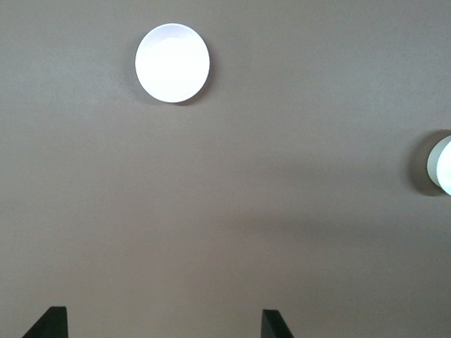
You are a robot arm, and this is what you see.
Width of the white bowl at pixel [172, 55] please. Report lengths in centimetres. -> I'd estimate 12.2 centimetres.
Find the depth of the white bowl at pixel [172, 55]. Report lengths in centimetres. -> Close to 56.2 centimetres.
